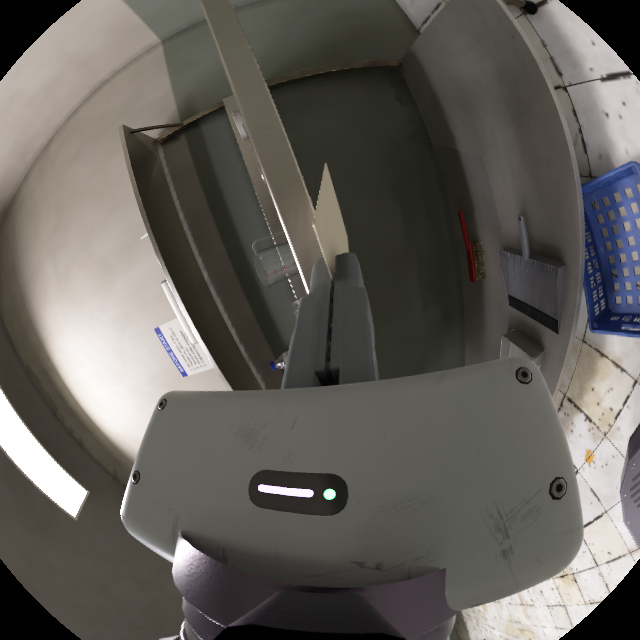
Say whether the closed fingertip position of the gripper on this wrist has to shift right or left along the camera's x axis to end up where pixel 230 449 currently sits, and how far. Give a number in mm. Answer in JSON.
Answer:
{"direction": "left", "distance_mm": 31}

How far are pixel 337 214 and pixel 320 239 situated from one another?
0.10 m

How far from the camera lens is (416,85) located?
564 mm

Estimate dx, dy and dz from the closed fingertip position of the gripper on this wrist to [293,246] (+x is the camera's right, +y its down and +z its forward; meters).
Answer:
(-0.041, -0.043, 0.116)

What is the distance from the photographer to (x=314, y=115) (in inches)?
27.36

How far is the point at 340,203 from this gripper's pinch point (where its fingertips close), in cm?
82.3

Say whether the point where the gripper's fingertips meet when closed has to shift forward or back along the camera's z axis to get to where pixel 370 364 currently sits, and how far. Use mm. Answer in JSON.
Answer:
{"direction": "back", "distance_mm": 74}

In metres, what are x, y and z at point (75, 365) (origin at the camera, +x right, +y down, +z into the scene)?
(-1.706, 0.317, 1.032)

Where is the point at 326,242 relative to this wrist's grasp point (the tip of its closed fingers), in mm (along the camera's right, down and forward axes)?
(-9, 5, -39)

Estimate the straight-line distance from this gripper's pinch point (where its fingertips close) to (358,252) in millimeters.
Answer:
838

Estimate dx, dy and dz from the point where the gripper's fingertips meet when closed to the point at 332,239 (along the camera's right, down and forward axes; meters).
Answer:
(-0.005, -0.003, -0.020)

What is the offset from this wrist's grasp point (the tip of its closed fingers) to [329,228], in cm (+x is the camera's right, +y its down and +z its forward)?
(-0.7, -0.8, -2.3)

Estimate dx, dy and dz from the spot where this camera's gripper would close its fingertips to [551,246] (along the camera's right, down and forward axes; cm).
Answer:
(60.2, -15.7, 26.4)

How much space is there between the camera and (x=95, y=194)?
26.97 inches

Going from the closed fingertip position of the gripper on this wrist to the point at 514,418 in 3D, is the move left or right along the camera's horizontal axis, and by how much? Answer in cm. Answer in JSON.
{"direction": "right", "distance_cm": 2.4}

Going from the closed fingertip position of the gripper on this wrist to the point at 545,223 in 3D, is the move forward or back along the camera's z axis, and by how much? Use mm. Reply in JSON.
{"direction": "forward", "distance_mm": 256}

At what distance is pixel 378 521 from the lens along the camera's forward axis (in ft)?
0.09

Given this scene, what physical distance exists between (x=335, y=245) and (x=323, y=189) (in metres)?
0.03

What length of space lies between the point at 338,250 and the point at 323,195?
3.3cm

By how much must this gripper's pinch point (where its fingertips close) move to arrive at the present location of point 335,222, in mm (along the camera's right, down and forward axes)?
(-2, -25, 7)
